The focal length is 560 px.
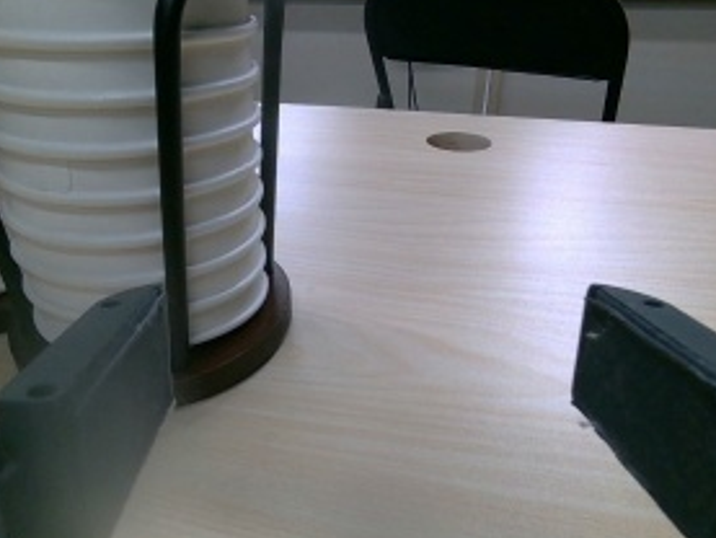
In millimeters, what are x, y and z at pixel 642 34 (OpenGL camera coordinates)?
(679, 560, -1393)

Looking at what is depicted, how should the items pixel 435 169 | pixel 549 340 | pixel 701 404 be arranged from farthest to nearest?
pixel 435 169
pixel 549 340
pixel 701 404

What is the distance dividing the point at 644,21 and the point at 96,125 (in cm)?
154.2

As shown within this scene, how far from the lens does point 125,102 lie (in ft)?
0.475

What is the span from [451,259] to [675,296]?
0.322ft

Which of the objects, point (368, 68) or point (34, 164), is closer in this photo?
point (34, 164)

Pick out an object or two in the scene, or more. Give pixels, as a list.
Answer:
- black wire holder [205, 166]

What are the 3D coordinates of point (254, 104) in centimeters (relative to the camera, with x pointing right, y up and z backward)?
(-3.4, 5.4, -18.5)

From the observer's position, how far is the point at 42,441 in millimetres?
60

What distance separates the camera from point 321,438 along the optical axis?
176mm

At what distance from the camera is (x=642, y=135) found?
1.514 feet

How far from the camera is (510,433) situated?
18.0 centimetres

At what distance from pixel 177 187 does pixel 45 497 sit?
0.105 metres

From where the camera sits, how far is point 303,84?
1.595 meters

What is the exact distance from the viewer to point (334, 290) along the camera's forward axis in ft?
0.830

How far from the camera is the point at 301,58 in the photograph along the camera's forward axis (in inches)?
61.49

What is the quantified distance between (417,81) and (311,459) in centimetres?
149.4

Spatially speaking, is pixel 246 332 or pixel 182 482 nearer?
pixel 182 482
